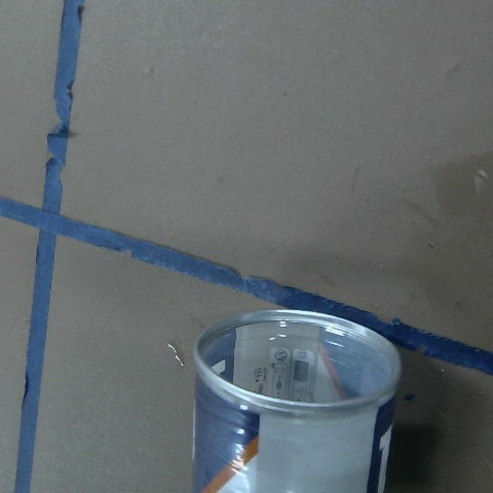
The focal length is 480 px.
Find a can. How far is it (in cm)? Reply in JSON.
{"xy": [297, 405], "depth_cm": 14.5}
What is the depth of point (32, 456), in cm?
26.9
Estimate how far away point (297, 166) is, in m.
0.200
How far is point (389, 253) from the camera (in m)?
0.198
